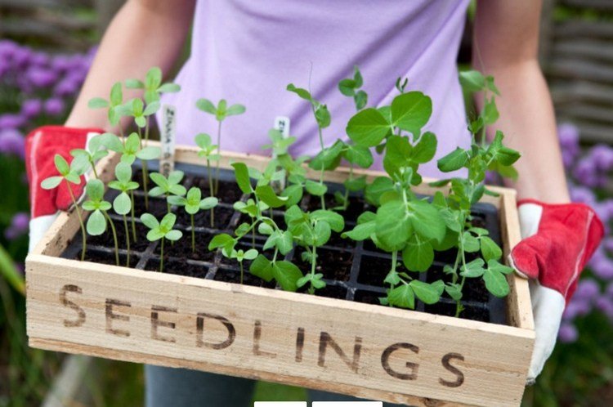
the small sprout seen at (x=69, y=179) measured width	3.3 cm
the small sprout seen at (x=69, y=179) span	9.6 cm
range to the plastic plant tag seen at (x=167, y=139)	121.1 cm
